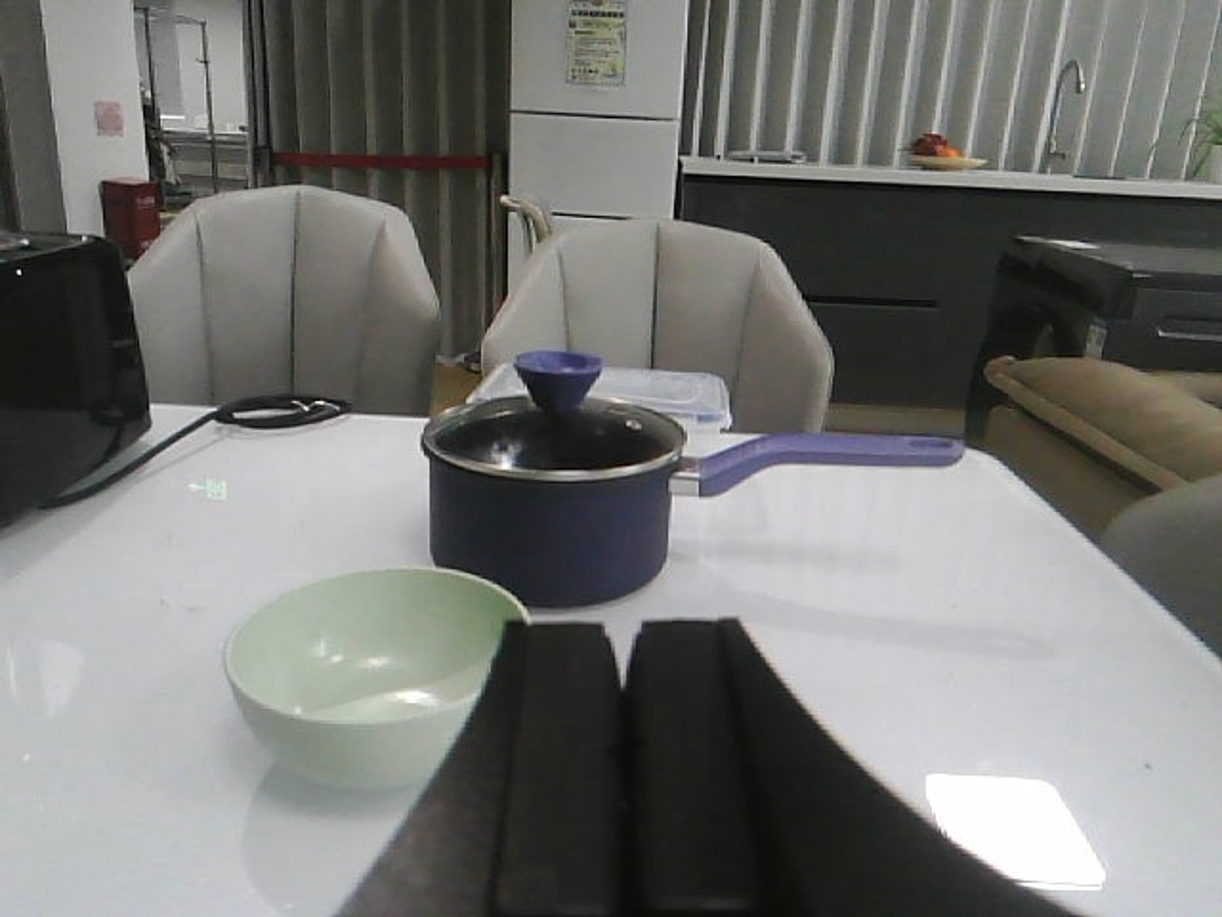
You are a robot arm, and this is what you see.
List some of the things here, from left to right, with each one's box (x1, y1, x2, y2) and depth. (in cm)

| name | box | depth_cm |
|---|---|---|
| black microwave | [0, 233, 151, 525] | 70.4 |
| black cable | [40, 394, 351, 510] | 91.5 |
| beige chair | [128, 185, 439, 415] | 155.8 |
| light green bowl | [223, 567, 529, 789] | 49.5 |
| dark blue saucepan | [422, 352, 962, 608] | 54.5 |
| beige chair | [481, 220, 832, 432] | 138.6 |
| small blue bowl | [514, 350, 603, 415] | 60.0 |
| beige chair | [983, 357, 1222, 655] | 130.7 |
| brown cushion | [985, 357, 1222, 489] | 133.5 |

